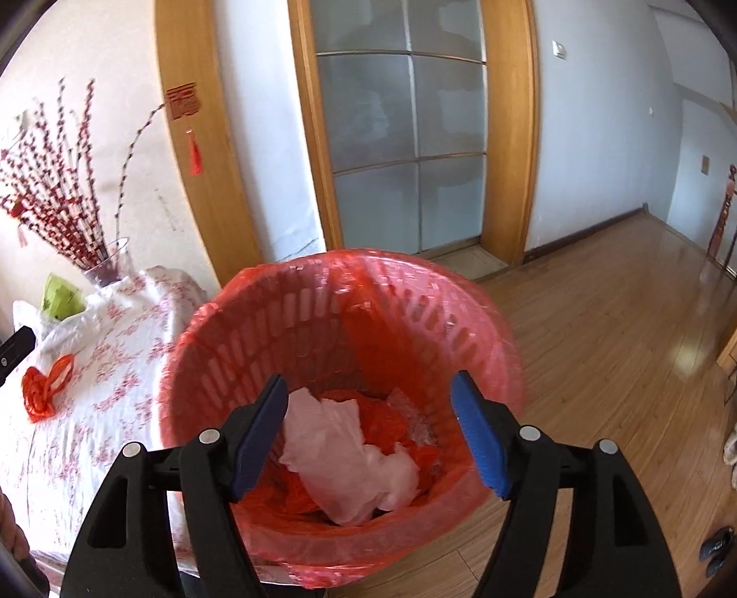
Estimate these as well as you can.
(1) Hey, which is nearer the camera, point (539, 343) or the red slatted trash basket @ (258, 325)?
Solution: The red slatted trash basket @ (258, 325)
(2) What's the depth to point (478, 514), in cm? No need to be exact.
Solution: 61cm
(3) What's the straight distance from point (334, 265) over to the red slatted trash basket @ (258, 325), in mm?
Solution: 102mm
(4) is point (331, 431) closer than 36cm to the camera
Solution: Yes
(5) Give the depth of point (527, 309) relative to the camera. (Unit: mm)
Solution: 1197mm
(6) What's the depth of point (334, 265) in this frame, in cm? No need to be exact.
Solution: 30cm
